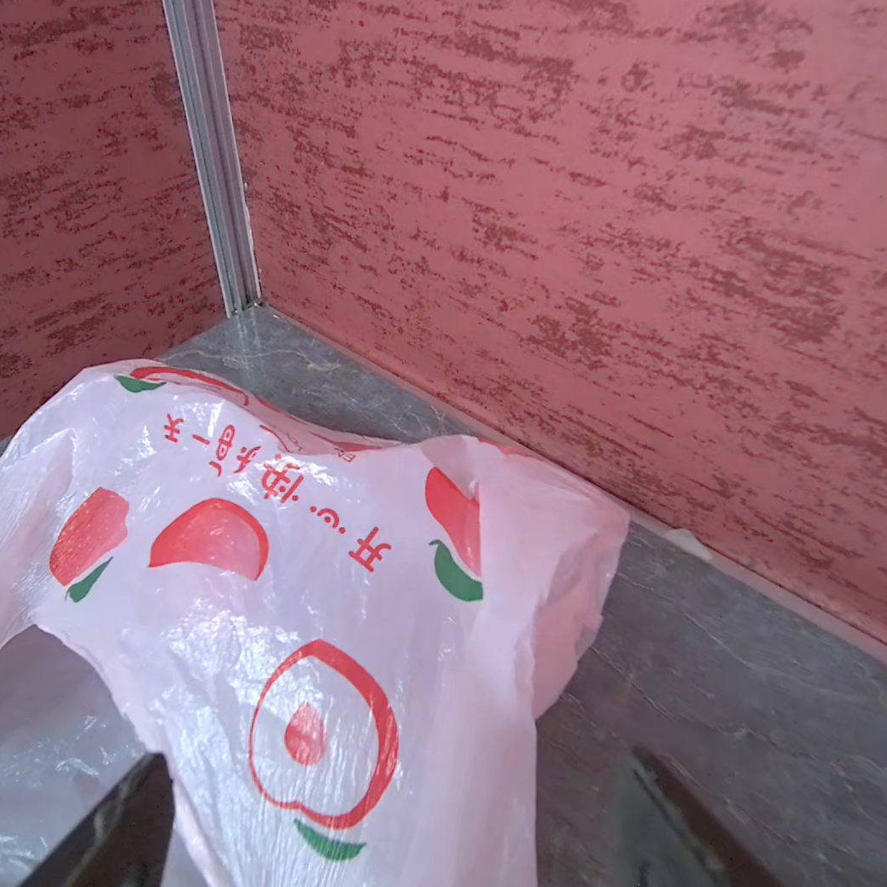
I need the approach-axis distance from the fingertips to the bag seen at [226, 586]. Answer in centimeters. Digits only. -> 13.6
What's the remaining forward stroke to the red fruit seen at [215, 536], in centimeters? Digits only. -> 15.1
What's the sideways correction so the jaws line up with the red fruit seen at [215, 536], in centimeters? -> left: 7.1
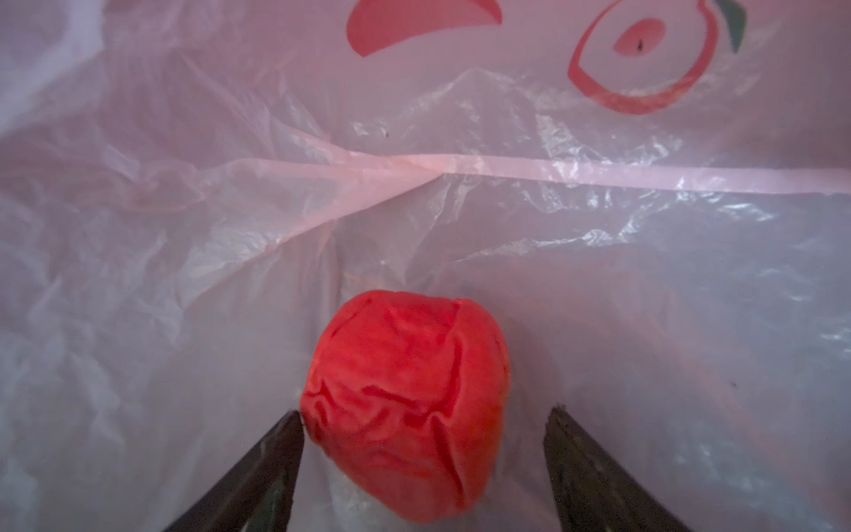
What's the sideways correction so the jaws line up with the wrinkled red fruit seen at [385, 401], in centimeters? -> left: 0.9
